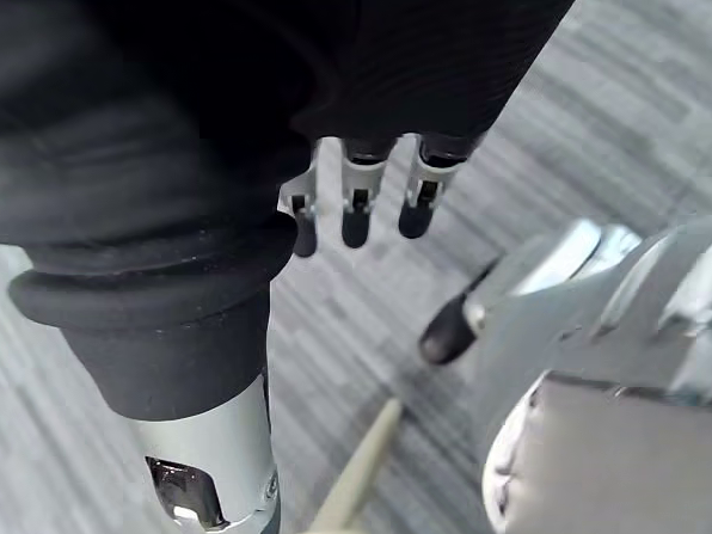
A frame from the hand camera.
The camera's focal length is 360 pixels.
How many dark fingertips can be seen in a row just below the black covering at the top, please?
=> Three fingertips.
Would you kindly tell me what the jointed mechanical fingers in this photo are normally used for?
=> They are normally used for grasping and holding objects.
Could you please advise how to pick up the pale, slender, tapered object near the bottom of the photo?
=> Grip it gently around its thicker part and avoid pressing on the narrow tip.
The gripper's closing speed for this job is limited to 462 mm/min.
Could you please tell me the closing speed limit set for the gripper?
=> The gripper's closing speed is limited to 462 mm/min.
Report the depth value at the grey plank floor seen at (640,106).
=> 567 mm
